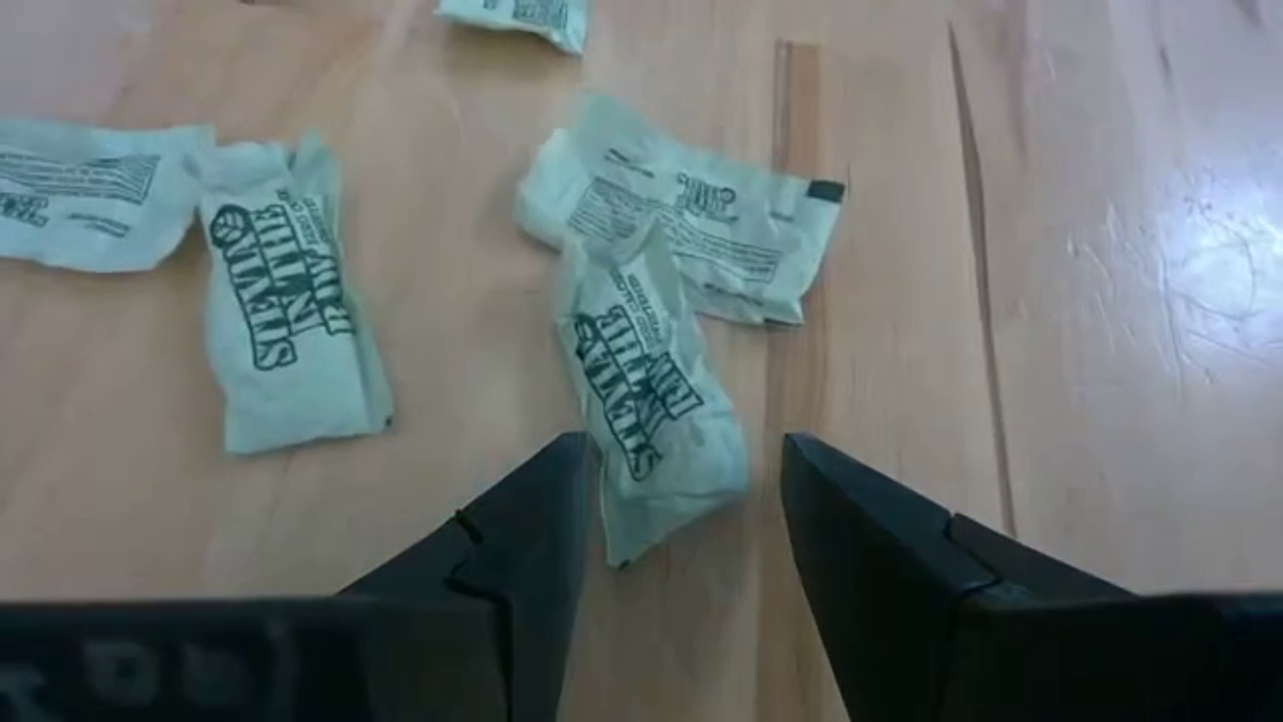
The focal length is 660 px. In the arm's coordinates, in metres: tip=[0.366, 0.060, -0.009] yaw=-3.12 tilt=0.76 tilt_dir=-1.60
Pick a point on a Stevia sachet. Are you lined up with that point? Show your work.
Stevia sachet: pixel (646, 410)
Spot straight below the gripper: (701, 468)
Error right in the image ≈ -0.010 m
Error up in the image ≈ 0.009 m
Image right, in the arm's axes = (cos(yaw), sin(yaw)) = (cos(-3.12), sin(-3.12)) = (-1.000, -0.022)
Image up, in the arm's axes = (-sin(yaw), cos(yaw)) = (0.022, -1.000)
Move = error right · image right + error up · image up = -0.010 · (-1.000, -0.022) + 0.009 · (0.022, -1.000) = (0.010, -0.009) m
Goal = tip + move = (0.366, 0.060) + (0.010, -0.009) = (0.376, 0.051) m
Length of the move = √(0.010² + (-0.009)²) = 0.013 m
Lined up (within 0.02 m)? 0.013 < 0.02, so yes
